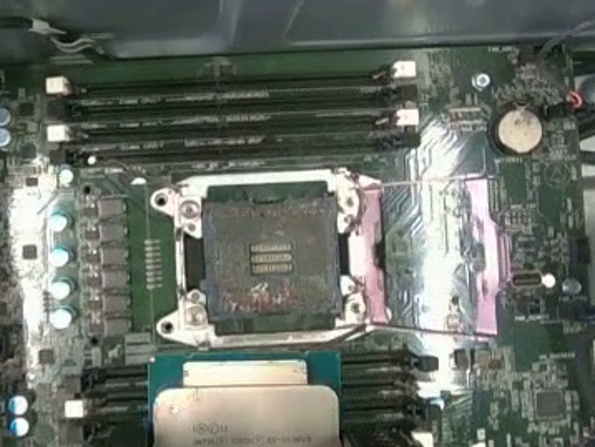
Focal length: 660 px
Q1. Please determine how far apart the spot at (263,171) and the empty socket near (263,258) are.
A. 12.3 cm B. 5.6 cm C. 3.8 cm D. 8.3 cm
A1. C.

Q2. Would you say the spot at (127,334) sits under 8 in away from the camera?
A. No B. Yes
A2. A.

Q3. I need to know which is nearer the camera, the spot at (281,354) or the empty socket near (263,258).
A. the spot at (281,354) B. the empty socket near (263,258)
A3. A.

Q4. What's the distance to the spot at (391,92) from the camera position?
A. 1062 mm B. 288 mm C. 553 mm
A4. B.

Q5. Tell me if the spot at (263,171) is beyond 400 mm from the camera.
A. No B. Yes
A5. A.

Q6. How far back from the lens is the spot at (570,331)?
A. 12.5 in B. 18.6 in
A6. A.

